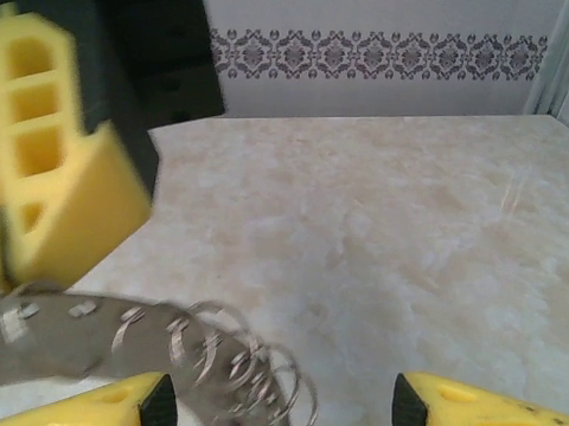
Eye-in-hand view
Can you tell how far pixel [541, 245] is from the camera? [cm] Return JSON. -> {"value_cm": 45.0}
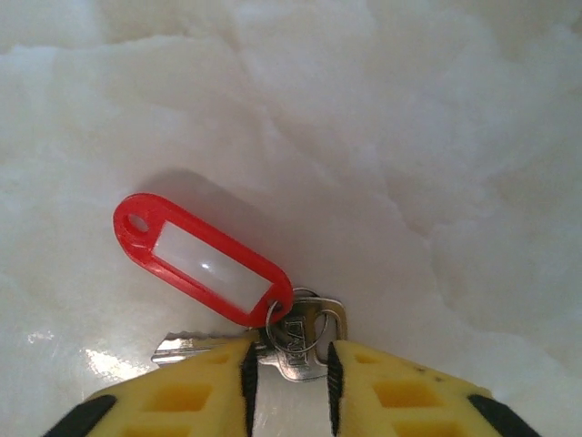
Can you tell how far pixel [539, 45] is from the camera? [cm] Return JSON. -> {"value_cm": 9.0}
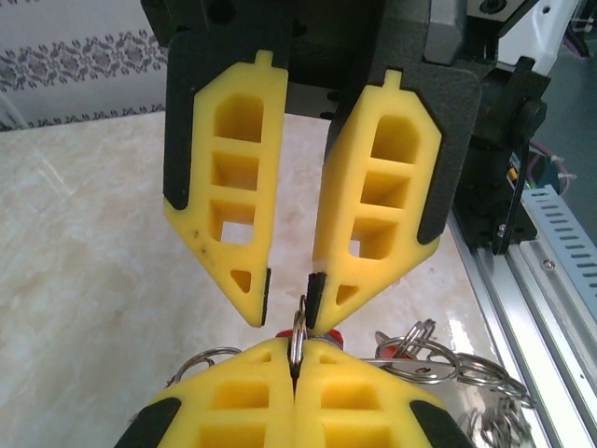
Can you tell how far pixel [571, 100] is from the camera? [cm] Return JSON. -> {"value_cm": 50.8}
